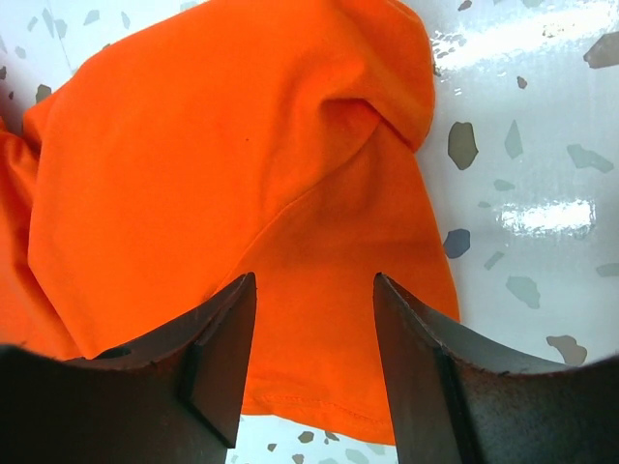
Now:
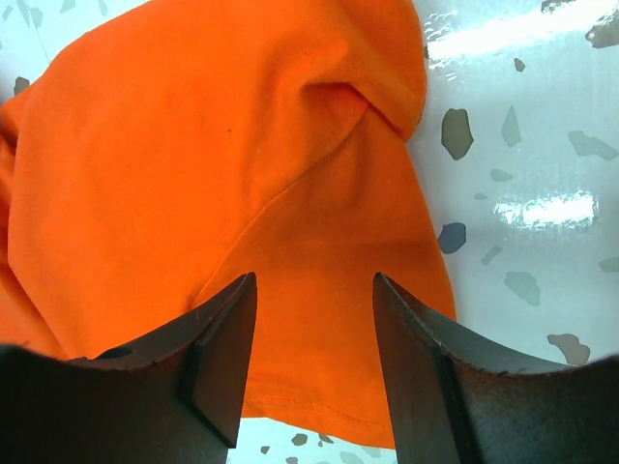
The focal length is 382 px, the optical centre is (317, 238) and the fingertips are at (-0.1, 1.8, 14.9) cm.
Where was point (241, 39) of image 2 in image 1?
[260, 54]
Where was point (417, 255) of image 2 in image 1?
[423, 259]
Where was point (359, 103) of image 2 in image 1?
[373, 117]
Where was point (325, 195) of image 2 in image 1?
[338, 202]
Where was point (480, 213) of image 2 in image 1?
[483, 220]
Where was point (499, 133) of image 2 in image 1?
[502, 146]
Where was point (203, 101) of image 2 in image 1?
[222, 111]
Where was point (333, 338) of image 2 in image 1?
[341, 338]
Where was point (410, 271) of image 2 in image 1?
[416, 274]
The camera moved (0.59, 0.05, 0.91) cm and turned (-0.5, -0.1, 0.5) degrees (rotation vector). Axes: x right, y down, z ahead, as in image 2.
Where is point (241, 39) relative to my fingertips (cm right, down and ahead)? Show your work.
In image 1: (260, 54)
Lens distortion: small
With the camera's turn undone = (260, 54) rotated by (0.5, 0.1, -0.5) degrees = (259, 50)
Parallax in x = 259 - 241 = 18 px
Pixels from centre = 259 - 317 = -58 px
Depth = (focal length * move right - pixels from centre * move ahead) / parallax = (382 * 0.59 - (-58) * 0.91) / 18 = (225.38 - (-52.78)) / 18 = 278.16 / 18 = 15.5 cm
Right of the camera = (x - centre x) * depth / focal length = (241 - 317) * 15.5 / 382 = -3.1 cm
Down from the camera = (y - centre y) * depth / focal length = (39 - 238) * 15.5 / 382 = -8.1 cm
Offset = (right, down, depth) - fingertips = (-3.1, -8.1, 15.5) - (-0.1, 1.8, 14.9) = (-3.0, -9.9, 0.6) cm
Between the fingers? no
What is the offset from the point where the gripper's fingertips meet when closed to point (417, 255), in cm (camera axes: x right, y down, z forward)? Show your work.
In image 1: (423, 259)
Lens distortion: small
With the camera's turn undone = (423, 259) rotated by (0.5, 0.1, -0.5) degrees = (424, 255)
Parallax in x = 424 - 417 = 7 px, too small to triangulate
Estimated depth: about 17.0 cm
Right of the camera = (x - centre x) * depth / focal length = (417 - 317) * 17.0 / 382 = 4.5 cm
Down from the camera = (y - centre y) * depth / focal length = (255 - 238) * 17.0 / 382 = 0.8 cm
Offset = (right, down, depth) - fingertips = (4.5, 0.8, 17.0) - (-0.1, 1.8, 14.9) = (4.6, -1.0, 2.1) cm
Between the fingers? no
